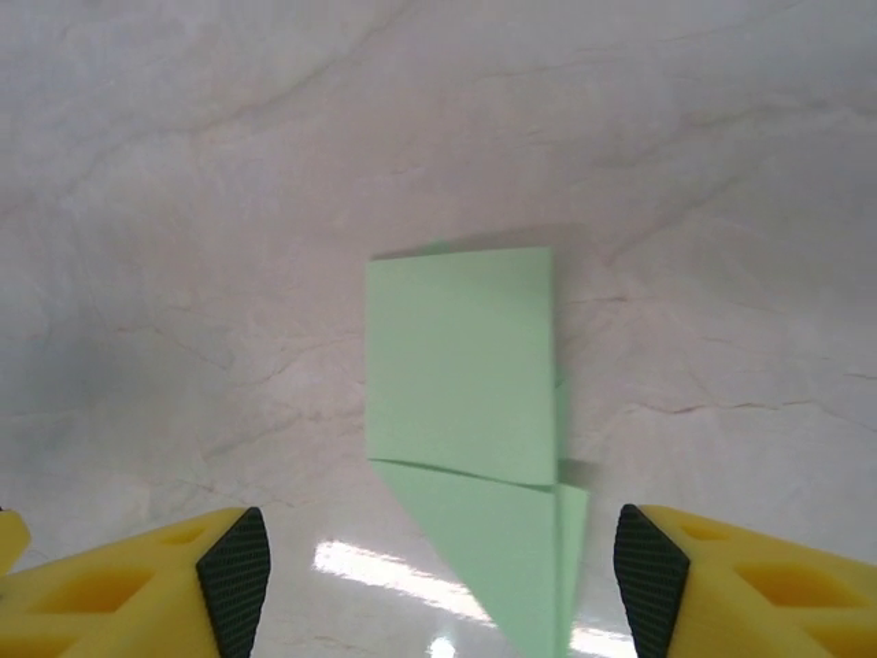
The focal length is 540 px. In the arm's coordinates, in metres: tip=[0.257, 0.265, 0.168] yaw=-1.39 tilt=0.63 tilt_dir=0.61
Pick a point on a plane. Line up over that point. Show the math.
Plane: pixel (466, 370)
Spot straight below the gripper: (540, 442)
Error right in the picture ≈ -0.034 m
Error up in the picture ≈ 0.034 m
Picture right, in the arm's axes = (cos(yaw), sin(yaw)) = (cos(-1.39), sin(-1.39)) = (0.180, -0.984)
Picture up, in the arm's axes = (-sin(yaw), cos(yaw)) = (0.984, 0.180)
Move = error right × picture right + error up × picture up = -0.034 × (0.180, -0.984) + 0.034 × (0.984, 0.180) = (0.027, 0.040) m
Goal = tip + move = (0.257, 0.265) + (0.027, 0.040) = (0.284, 0.305) m
Distance to move = √(0.027² + 0.040²) = 0.048 m
Already lined up (within 0.02 m)? 0.048 ≥ 0.02, so no
